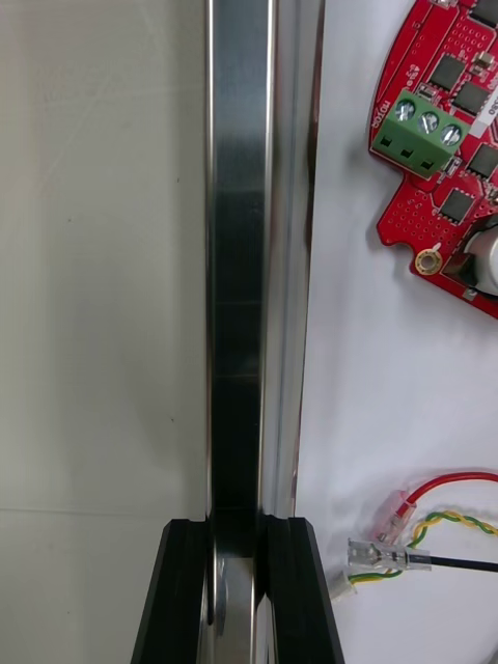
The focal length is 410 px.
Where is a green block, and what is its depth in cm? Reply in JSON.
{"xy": [417, 141], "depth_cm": 8.2}
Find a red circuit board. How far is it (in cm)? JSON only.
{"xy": [415, 215], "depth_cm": 9.4}
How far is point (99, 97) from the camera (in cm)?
9.3
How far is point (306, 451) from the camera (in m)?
0.115
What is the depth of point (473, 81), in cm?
8.7
